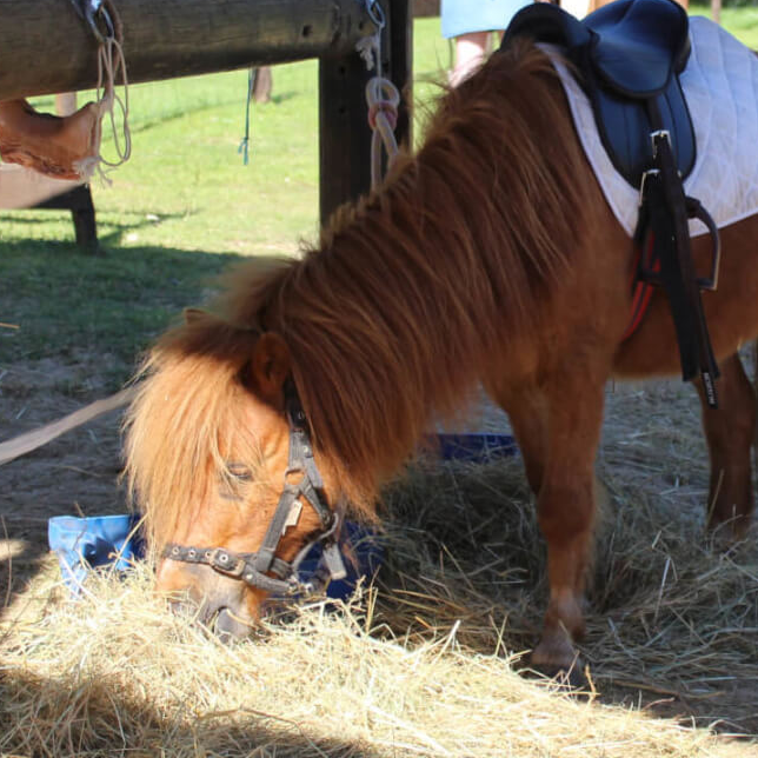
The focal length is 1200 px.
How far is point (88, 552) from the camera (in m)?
3.029
